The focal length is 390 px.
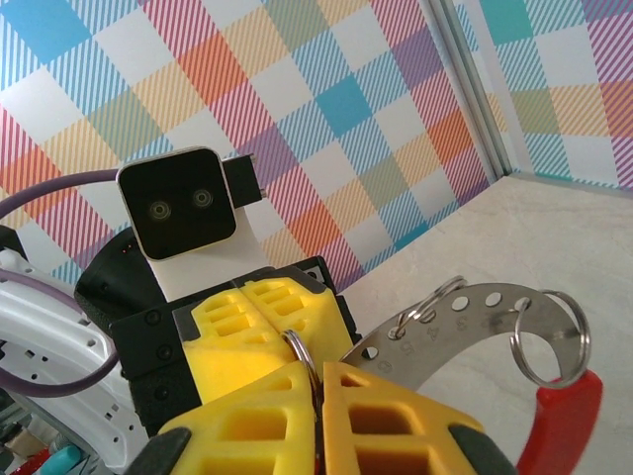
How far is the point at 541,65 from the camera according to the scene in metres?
0.625

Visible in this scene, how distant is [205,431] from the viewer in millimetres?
63

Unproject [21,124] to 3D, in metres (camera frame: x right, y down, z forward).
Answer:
(-0.458, -0.181, 0.606)

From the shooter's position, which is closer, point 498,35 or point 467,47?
point 498,35

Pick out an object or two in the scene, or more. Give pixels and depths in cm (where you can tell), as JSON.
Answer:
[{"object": "keyring", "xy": [297, 346]}, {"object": "curved metal plate", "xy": [465, 312]}, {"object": "plaid walls", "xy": [297, 79], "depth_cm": 70.0}]

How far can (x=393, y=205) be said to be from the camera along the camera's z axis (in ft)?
2.711

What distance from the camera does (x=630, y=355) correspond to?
40.1cm

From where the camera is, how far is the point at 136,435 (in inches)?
17.03

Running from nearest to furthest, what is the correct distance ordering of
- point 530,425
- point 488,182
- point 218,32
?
point 530,425
point 218,32
point 488,182

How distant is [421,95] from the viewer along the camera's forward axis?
2.542 feet

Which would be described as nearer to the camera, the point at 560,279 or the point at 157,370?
the point at 157,370

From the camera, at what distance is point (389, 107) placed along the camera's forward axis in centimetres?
76.3

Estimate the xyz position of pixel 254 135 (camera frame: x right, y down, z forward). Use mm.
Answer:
(-104, -189, 706)

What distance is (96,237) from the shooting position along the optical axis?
68.6 cm

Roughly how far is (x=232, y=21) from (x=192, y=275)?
0.611 m

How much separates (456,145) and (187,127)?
549 mm

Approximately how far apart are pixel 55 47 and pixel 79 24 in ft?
0.169

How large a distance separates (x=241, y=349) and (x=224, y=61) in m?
0.662
